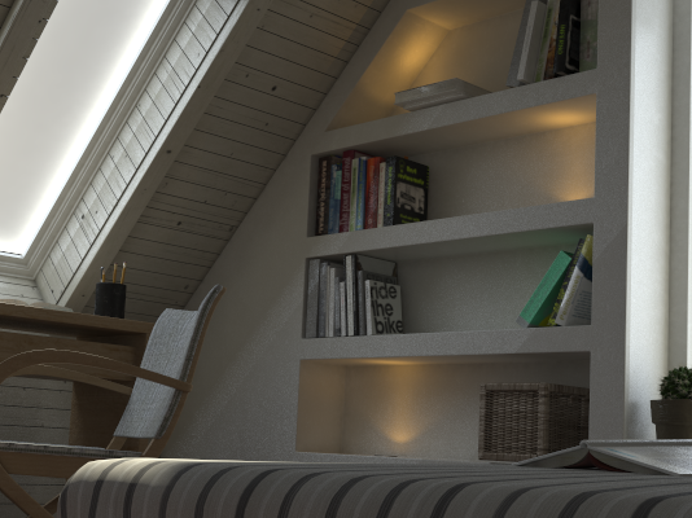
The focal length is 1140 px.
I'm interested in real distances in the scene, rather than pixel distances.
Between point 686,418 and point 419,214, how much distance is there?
3.69 ft

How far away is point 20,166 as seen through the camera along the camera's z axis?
3552 mm

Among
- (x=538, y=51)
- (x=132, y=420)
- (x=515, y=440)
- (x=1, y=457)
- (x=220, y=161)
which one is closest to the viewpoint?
(x=1, y=457)

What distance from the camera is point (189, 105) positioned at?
3.33 m

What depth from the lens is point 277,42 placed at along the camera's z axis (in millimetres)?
3386

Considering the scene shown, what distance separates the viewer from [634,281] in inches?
110

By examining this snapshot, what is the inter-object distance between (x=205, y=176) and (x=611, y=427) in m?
1.54

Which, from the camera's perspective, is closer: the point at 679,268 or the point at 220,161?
the point at 679,268

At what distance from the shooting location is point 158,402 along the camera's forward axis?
2.44 meters

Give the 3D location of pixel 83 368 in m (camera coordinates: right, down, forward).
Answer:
(-0.74, 0.31, 3.18)

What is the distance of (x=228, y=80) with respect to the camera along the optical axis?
134 inches

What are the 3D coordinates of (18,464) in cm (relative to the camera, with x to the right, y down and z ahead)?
(-62, 39, 214)

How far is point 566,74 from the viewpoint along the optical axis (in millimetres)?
3016

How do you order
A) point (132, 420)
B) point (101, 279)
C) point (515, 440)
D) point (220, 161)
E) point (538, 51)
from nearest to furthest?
point (132, 420)
point (515, 440)
point (538, 51)
point (101, 279)
point (220, 161)

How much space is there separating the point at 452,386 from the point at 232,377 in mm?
793

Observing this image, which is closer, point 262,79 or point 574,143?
point 574,143

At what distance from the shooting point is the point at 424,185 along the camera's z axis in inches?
138

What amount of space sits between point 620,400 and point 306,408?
1120 mm

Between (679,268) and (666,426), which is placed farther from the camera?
(679,268)

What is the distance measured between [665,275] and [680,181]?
24 cm

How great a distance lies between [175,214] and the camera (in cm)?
365

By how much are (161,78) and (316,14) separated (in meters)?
0.50

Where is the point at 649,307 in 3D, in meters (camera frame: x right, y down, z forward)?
(0.75, 0.12, 2.84)
